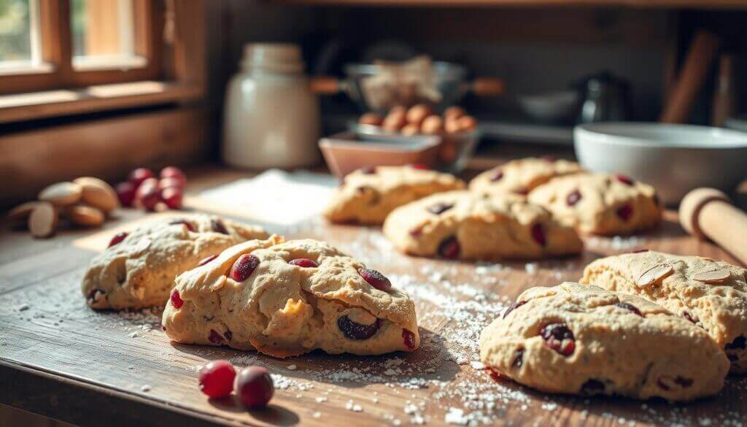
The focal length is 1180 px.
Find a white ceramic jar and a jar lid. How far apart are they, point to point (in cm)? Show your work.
White ceramic jar: pixel (271, 111), depth: about 136.0 cm
Jar lid: pixel (273, 57), depth: about 136.0 cm
Difference in the image plane: about 6.2 cm
Depth difference = 136.0 - 136.0 = 0.0 cm
Straight-line distance = sqrt(difference in the image plane^2 + depth difference^2) = sqrt(6.2^2 + 0.0^2) = 6.2 cm
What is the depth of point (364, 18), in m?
1.624
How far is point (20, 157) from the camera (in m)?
1.146
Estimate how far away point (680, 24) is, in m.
1.403
